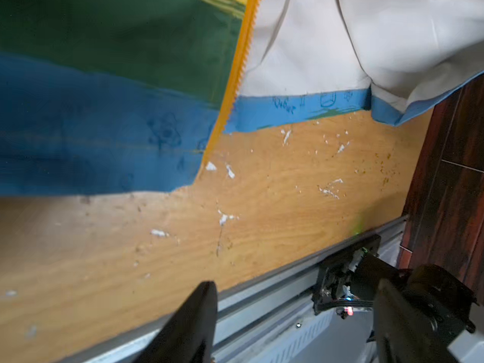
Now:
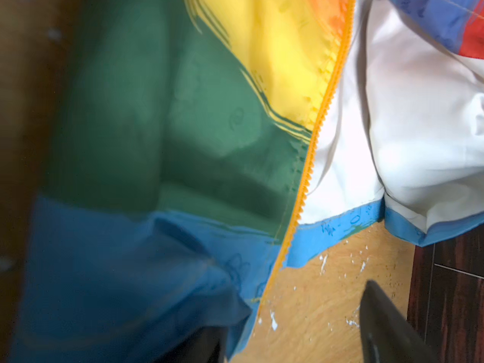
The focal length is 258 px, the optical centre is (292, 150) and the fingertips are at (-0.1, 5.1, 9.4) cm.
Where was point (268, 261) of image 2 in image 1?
[207, 122]
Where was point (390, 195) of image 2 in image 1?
[375, 82]
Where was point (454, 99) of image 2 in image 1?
out of view
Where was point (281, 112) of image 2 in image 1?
out of view
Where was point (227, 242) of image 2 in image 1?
[157, 102]
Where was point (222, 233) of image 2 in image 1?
[149, 93]
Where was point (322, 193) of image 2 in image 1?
[271, 70]
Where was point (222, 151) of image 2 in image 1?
[133, 20]
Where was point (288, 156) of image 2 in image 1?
[214, 29]
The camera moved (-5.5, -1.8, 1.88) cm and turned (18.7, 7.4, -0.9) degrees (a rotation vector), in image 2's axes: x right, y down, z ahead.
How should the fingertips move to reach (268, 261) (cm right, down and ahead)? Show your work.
Match in image 1: (207, 122)
Lens distortion: small
Without the rotation = (207, 122) rotated by (-18.7, -7.4, 0.9) degrees = (166, 206)
Parallax in x = 166 − 268 = -102 px
Pixels from centre = 166 − 292 = -126 px
Depth = (focal length × move right − pixels from centre × move ahead) / parallax = (258 × (-5.5) − (-126) × 1.88) / (-102) = (-1419 − (-236.88)) / (-102) = -1182.12 / (-102) = 11.6 cm
Right of the camera ≈ -1.1 cm
Down from the camera ≈ 4.7 cm
From the fingertips = (right, down, depth) − fingertips = (-1.1, 4.7, 11.6) − (-0.1, 5.1, 9.4) = (-1.0, -0.4, 2.2) cm
Is that point where the fingertips would close? no
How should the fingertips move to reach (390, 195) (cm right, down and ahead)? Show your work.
Match in image 1: (375, 82)
Lens distortion: small
Without the rotation = (375, 82) rotated by (-18.7, -7.4, 0.9) degrees = (338, 170)
Parallax in x = 338 − 390 = -52 px
Pixels from centre = 338 − 292 = 46 px
Depth = (focal length × move right − pixels from centre × move ahead) / parallax = (258 × (-5.5) − 46 × 1.88) / (-52) = (-1419 − 86.48) / (-52) = -1505.48 / (-52) = 29.0 cm
Right of the camera ≈ 11.0 cm
Down from the camera ≈ 4.7 cm
From the fingertips = (right, down, depth) − fingertips = (11.0, 4.7, 29.0) − (-0.1, 5.1, 9.4) = (11.1, -0.4, 19.6) cm
Is that point where the fingertips would close? no
